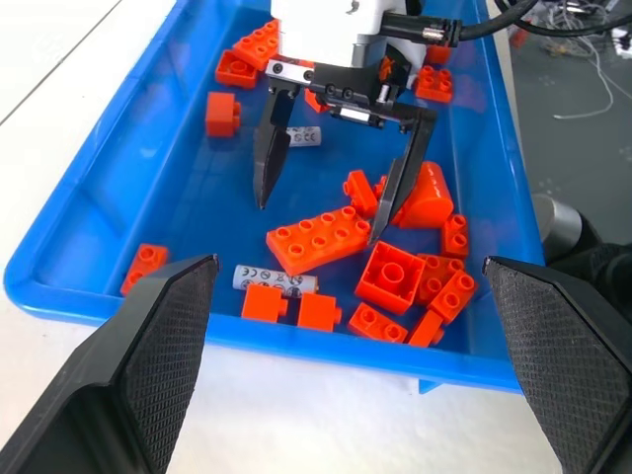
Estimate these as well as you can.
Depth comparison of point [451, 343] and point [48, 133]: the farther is point [48, 133].
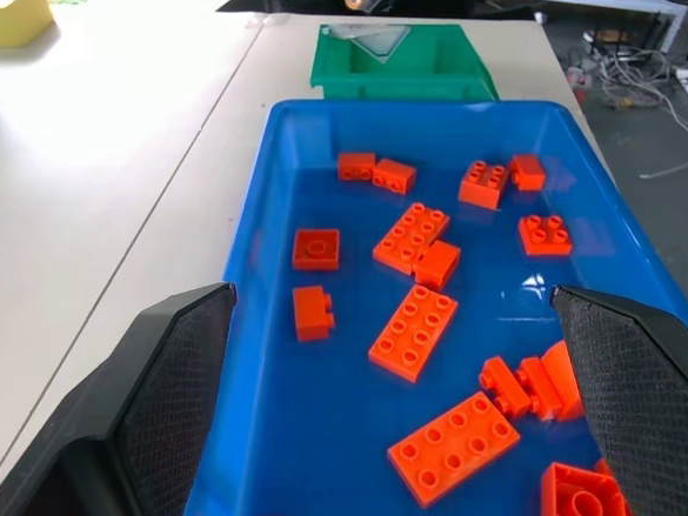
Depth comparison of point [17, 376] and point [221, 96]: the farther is point [221, 96].
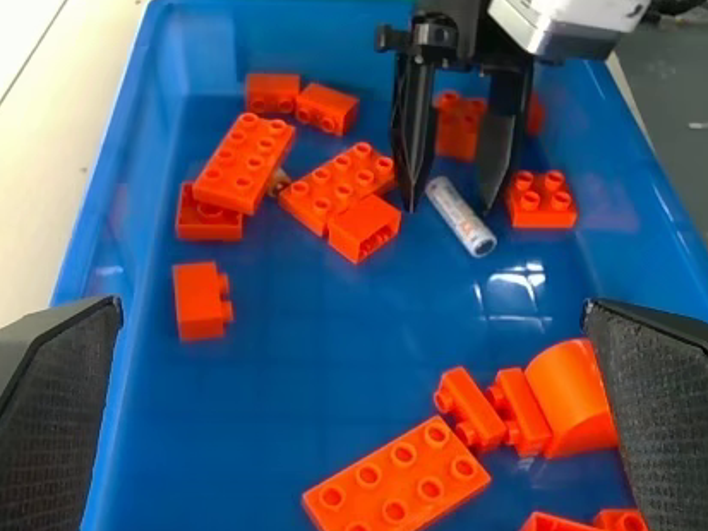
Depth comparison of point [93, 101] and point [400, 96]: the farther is point [93, 101].
